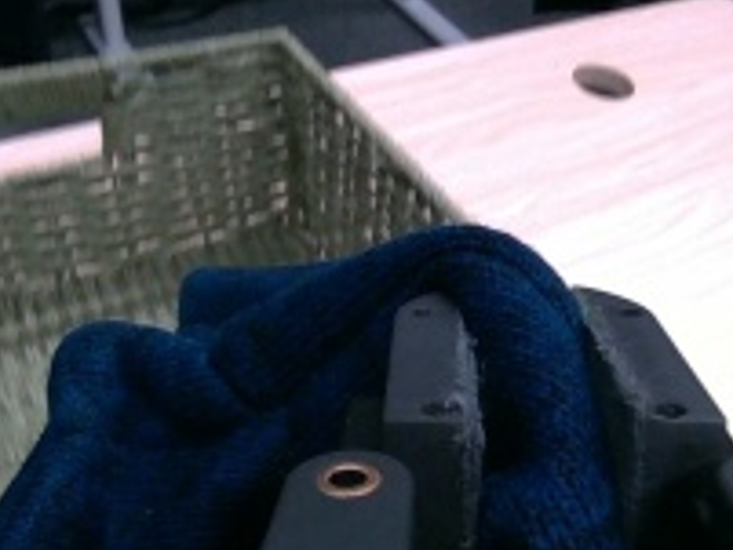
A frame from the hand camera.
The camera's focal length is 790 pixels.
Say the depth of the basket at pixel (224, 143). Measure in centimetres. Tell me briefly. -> About 38.9 cm from the camera.
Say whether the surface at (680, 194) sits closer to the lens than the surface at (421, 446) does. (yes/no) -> no
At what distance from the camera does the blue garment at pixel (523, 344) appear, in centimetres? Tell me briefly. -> 9.6 cm, roughly.
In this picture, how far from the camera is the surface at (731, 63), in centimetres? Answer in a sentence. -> It's 64.6 cm away.
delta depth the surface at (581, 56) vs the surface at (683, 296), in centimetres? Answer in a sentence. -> The surface at (581, 56) is farther by 18.9 cm.
